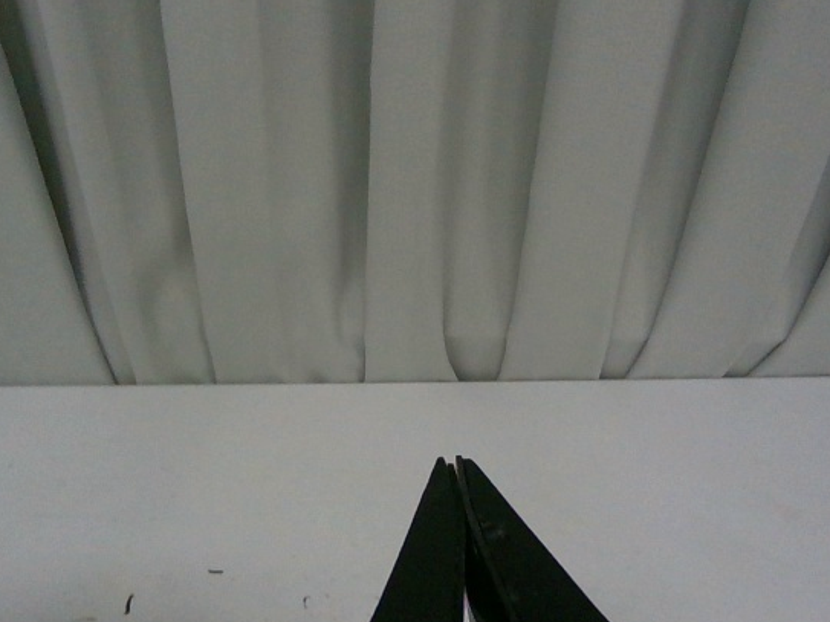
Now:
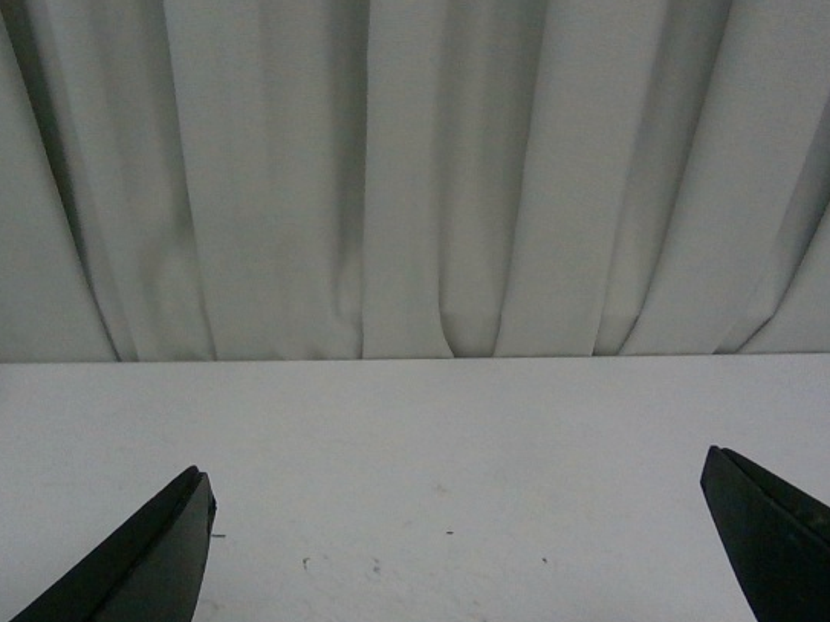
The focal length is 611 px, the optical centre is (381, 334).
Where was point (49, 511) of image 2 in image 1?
[41, 544]
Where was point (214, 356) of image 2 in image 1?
[213, 380]
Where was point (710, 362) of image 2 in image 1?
[720, 386]
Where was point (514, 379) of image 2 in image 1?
[520, 404]
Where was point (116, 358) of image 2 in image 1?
[114, 381]
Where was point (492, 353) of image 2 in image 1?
[497, 377]
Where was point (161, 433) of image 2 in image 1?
[158, 460]
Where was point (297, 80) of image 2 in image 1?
[298, 101]
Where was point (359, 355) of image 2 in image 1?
[362, 379]
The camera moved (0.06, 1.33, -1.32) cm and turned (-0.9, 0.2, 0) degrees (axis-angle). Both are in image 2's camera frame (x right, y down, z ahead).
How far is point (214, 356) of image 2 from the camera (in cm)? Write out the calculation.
Same point in image 1: (213, 380)
Lens distortion: small
Corrected for the turn = (213, 380) rotated by (0.9, -0.2, 0) degrees = (211, 370)
Parallax in y = 370 - 356 = 14 px
Pixels from centre = 370 - 334 = 36 px
Depth = (focal length * move down - pixels from centre * move ahead) / parallax = (611 * 1.33 - 36 * (-1.32)) / 14 = (812.63 - (-47.52)) / 14 = 860.15 / 14 = 61.4 cm
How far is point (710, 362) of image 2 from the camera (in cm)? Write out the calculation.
Same point in image 1: (720, 386)
Lens distortion: small
Corrected for the turn = (720, 386) rotated by (0.9, -0.2, 0) degrees = (717, 376)
Parallax in y = 376 - 362 = 14 px
Pixels from centre = 376 - 334 = 42 px
Depth = (focal length * move down - pixels from centre * move ahead) / parallax = (611 * 1.33 - 42 * (-1.32)) / 14 = (812.63 - (-55.44)) / 14 = 868.07 / 14 = 62.0 cm
